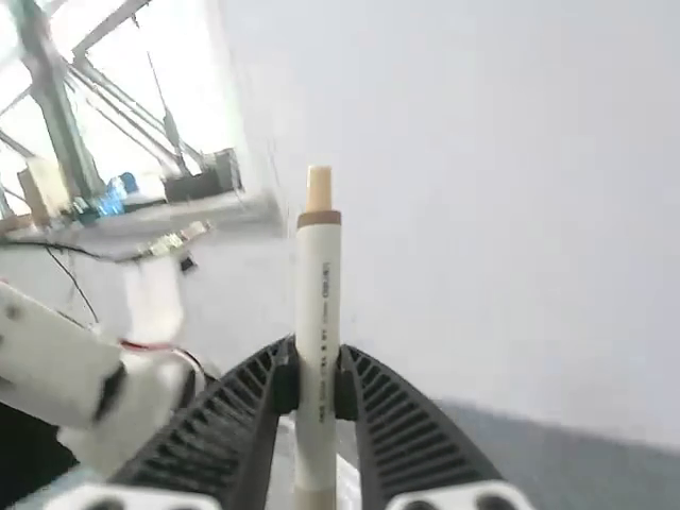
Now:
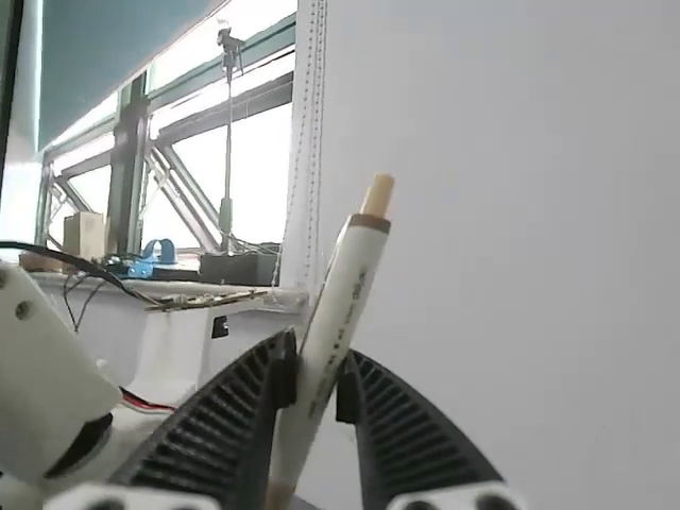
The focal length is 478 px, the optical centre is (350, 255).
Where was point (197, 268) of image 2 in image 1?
[162, 192]
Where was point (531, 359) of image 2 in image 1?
[481, 213]
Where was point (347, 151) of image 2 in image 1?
[276, 40]
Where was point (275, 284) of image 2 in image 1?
[241, 191]
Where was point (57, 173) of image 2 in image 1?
out of view
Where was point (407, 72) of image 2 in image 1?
out of view
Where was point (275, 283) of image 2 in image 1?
[241, 190]
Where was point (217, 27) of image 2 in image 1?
out of view
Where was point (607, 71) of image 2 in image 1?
out of view
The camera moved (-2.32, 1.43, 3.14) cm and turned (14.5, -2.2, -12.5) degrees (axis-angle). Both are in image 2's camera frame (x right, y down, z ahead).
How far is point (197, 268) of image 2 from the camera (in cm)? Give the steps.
In image 1: (162, 192)
Lens distortion: small
With the camera's turn undone = (162, 192) rotated by (-14.5, 2.2, 12.5) degrees = (189, 276)
Parallax in x = 189 − 197 = -8 px, too small to triangulate
Depth by eye ≈ 88.9 cm
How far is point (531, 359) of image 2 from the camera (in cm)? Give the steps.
In image 1: (481, 213)
Lens distortion: small
With the camera's turn undone = (481, 213) rotated by (-14.5, 2.2, 12.5) degrees = (496, 367)
Parallax in x = 496 − 531 = -35 px
Pixels from centre = 496 − 350 = 146 px
Depth = (focal length × move right − pixels from centre × move ahead) / parallax = (478 × (-2.32) − 146 × 3.14) / (-35) = (-1108.96 − 458.44) / (-35) = -1567.4 / (-35) = 44.8 cm
